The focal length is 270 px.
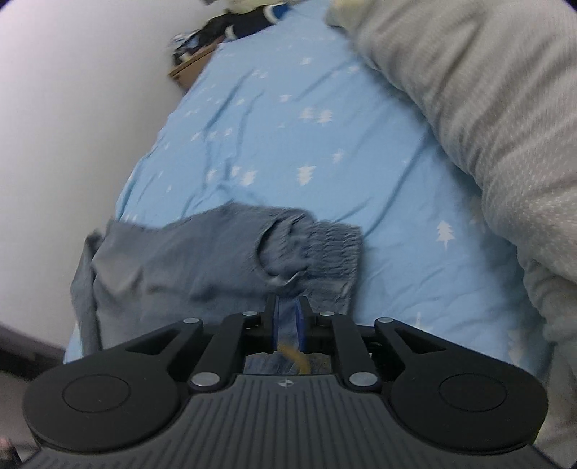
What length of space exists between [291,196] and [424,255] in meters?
0.203

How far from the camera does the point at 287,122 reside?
480 millimetres

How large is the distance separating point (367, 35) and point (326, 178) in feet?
0.787

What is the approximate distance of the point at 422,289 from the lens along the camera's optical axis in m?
0.241

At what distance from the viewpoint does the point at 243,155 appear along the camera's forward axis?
0.497 m

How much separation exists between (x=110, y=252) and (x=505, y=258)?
2.208 feet

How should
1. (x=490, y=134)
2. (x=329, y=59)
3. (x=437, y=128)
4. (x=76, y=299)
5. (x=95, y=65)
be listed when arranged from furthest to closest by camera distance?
1. (x=95, y=65)
2. (x=329, y=59)
3. (x=76, y=299)
4. (x=437, y=128)
5. (x=490, y=134)

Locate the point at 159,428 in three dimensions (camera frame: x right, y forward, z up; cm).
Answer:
(-2.4, 3.7, -3.7)

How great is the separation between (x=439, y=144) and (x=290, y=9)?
1.229 metres

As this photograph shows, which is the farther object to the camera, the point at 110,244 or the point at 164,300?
the point at 110,244

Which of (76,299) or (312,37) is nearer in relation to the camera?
(76,299)

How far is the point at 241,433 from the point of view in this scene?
40 millimetres

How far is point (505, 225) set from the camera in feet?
0.463

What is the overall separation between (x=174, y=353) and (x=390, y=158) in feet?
1.113

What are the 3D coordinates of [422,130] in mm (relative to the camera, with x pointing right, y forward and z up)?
(187, 317, 142)

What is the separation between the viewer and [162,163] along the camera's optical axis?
69.7 centimetres

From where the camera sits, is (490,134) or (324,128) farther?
(324,128)

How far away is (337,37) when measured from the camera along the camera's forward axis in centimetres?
58.2

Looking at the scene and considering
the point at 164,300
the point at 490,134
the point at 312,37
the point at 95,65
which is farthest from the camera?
the point at 95,65

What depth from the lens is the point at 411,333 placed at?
77 mm

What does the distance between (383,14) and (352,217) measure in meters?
0.301

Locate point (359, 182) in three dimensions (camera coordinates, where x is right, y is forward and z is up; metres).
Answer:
(0.094, 0.337, 0.067)

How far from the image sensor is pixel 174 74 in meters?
1.290
